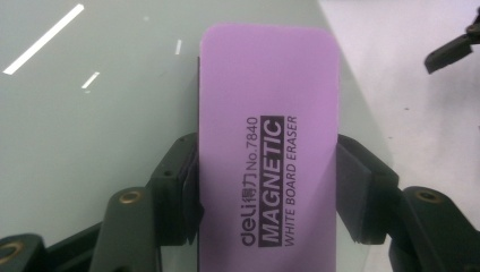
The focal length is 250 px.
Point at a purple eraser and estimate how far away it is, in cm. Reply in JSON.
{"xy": [268, 65], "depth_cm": 8.8}
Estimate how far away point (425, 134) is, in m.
0.275
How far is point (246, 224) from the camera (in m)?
0.086
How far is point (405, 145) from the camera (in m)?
0.275
